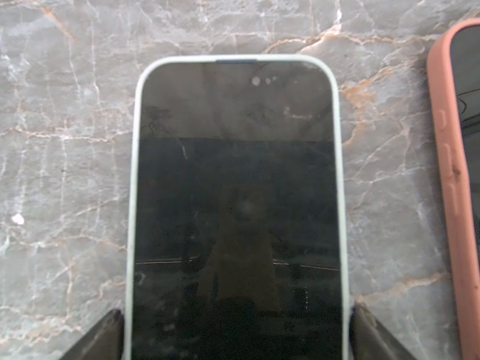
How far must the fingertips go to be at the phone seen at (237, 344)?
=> 0.7 cm
